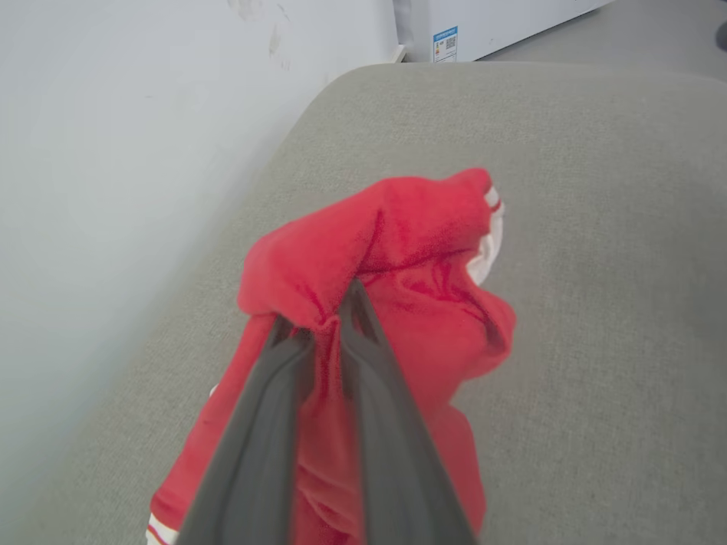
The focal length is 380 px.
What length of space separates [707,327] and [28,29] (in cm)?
60.9

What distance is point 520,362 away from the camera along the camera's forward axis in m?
0.26

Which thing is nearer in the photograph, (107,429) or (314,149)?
(107,429)

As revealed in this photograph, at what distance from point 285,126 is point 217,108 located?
16.4cm

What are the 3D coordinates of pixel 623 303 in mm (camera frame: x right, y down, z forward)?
(188, 22, 281)

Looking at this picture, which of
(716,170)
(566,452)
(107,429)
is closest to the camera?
(566,452)

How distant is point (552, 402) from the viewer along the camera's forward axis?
0.810 feet

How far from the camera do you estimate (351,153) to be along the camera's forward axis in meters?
0.44

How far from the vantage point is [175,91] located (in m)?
0.46

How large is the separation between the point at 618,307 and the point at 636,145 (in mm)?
190

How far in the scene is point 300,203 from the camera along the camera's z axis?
40.3 centimetres

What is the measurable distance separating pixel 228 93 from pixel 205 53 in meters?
0.06

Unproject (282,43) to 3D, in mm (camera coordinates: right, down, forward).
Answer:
(-137, -389, 611)

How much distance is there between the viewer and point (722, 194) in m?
0.32

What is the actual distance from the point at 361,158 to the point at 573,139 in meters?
0.22

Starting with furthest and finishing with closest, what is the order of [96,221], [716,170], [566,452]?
[96,221] > [716,170] > [566,452]

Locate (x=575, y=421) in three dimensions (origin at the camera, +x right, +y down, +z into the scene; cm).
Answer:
(13.1, 9.2, 23.9)

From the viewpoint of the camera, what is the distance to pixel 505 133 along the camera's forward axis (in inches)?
16.09

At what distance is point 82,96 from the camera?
36.1 cm

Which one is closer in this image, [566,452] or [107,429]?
[566,452]

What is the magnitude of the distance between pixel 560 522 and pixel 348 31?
34.68 inches

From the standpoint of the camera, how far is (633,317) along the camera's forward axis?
0.899ft

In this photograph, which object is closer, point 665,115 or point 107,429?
point 107,429
